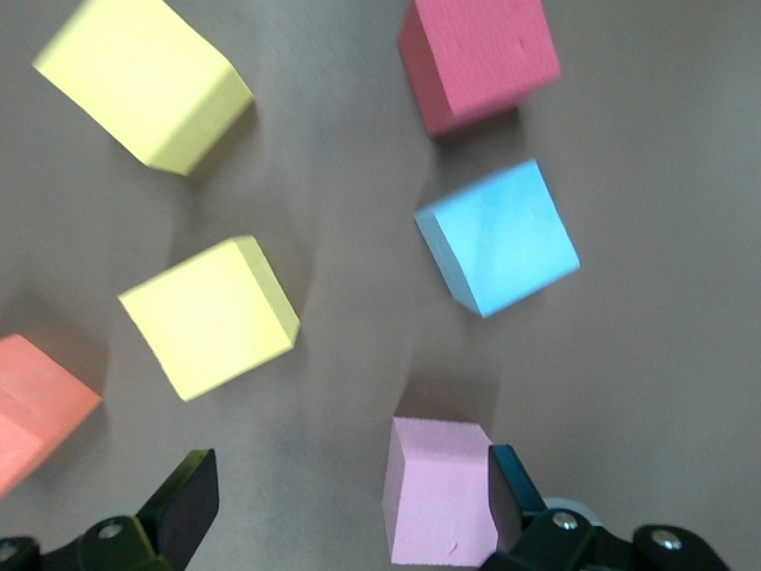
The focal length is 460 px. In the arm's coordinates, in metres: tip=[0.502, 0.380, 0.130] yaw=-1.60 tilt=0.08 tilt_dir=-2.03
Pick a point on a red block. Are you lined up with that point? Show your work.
Red block: pixel (476, 60)
Going straight down, the gripper lands at: (348, 349)
Error right in the image: about 0.065 m
Error up in the image: about 0.160 m
Image right, in the arm's axes = (cos(yaw), sin(yaw)) = (cos(-1.60), sin(-1.60)) = (-0.029, -1.000)
Image up, in the arm's axes = (-sin(yaw), cos(yaw)) = (1.000, -0.029)
Move = error right * image right + error up * image up = 0.065 * (-0.029, -1.000) + 0.160 * (1.000, -0.029) = (0.158, -0.070) m
Goal = tip + move = (0.502, 0.380) + (0.158, -0.070) = (0.660, 0.310) m
Length of the move = sqrt(0.158^2 + (-0.070)^2) = 0.173 m
Lined up (within 0.02 m)? 0.173 >= 0.02, so no
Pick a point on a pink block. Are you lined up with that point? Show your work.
Pink block: pixel (438, 488)
Going straight down, the gripper lands at: (348, 349)
Error right in the image: about 0.046 m
Error up in the image: about -0.063 m
Image right, in the arm's axes = (cos(yaw), sin(yaw)) = (cos(-1.60), sin(-1.60)) = (-0.029, -1.000)
Image up, in the arm's axes = (-sin(yaw), cos(yaw)) = (1.000, -0.029)
Move = error right * image right + error up * image up = 0.046 * (-0.029, -1.000) + (-0.063) * (1.000, -0.029) = (-0.064, -0.044) m
Goal = tip + move = (0.502, 0.380) + (-0.064, -0.044) = (0.438, 0.336) m
Length of the move = sqrt((-0.064)^2 + (-0.044)^2) = 0.078 m
Lined up (within 0.02 m)? 0.078 >= 0.02, so no
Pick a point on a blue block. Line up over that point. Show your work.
Blue block: pixel (500, 238)
Going straight down, the gripper lands at: (348, 349)
Error right in the image: about 0.079 m
Error up in the image: about 0.072 m
Image right, in the arm's axes = (cos(yaw), sin(yaw)) = (cos(-1.60), sin(-1.60)) = (-0.029, -1.000)
Image up, in the arm's axes = (-sin(yaw), cos(yaw)) = (1.000, -0.029)
Move = error right * image right + error up * image up = 0.079 * (-0.029, -1.000) + 0.072 * (1.000, -0.029) = (0.070, -0.081) m
Goal = tip + move = (0.502, 0.380) + (0.070, -0.081) = (0.572, 0.299) m
Length of the move = sqrt(0.070^2 + (-0.081)^2) = 0.107 m
Lined up before moving (within 0.02 m)? 0.107 >= 0.02, so no
